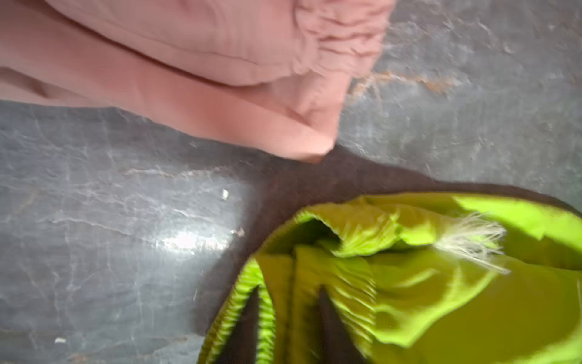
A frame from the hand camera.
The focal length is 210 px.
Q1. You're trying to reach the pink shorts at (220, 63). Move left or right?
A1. left

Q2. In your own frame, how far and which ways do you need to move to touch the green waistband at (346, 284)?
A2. right: 1.0 in, up: 0.5 in and back: 0.1 in

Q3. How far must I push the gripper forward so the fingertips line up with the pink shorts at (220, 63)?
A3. about 1.5 in

